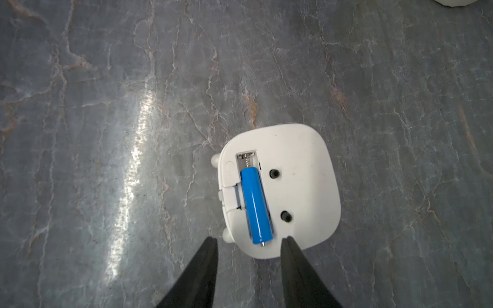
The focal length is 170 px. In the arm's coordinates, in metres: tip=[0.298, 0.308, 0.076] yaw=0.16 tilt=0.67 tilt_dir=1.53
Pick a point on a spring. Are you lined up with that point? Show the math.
Spring: at (247, 160)
Spot straight below the gripper: (243, 235)
Offset right in the image ≈ 0.003 m
Offset up in the image ≈ 0.049 m
Image right, in the arm's axes = (cos(yaw), sin(yaw)) = (cos(0.16), sin(0.16)) = (0.987, 0.159)
Image up, in the arm's axes = (-sin(yaw), cos(yaw)) = (-0.159, 0.987)
Move = offset right × image right + offset up × image up = 0.003 × (0.987, 0.159) + 0.049 × (-0.159, 0.987) = (-0.005, 0.049) m
Target = tip + move = (0.298, 0.308) + (-0.005, 0.049) = (0.293, 0.357) m
Distance to move = √((-0.005)² + 0.049²) = 0.049 m
Lined up (within 0.02 m)? 0.049 ≥ 0.02, so no
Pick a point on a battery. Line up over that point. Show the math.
Battery: at (256, 208)
Spot straight below the gripper: (243, 235)
Offset right in the image ≈ 0.008 m
Offset up in the image ≈ 0.017 m
Image right, in the arm's axes = (cos(yaw), sin(yaw)) = (cos(0.16), sin(0.16)) = (0.987, 0.159)
Image up, in the arm's axes = (-sin(yaw), cos(yaw)) = (-0.159, 0.987)
Move = offset right × image right + offset up × image up = 0.008 × (0.987, 0.159) + 0.017 × (-0.159, 0.987) = (0.005, 0.018) m
Target = tip + move = (0.298, 0.308) + (0.005, 0.018) = (0.303, 0.326) m
Distance to move = √(0.005² + 0.018²) = 0.019 m
Lined up to begin with (within 0.02 m)? 0.019 < 0.02, so yes
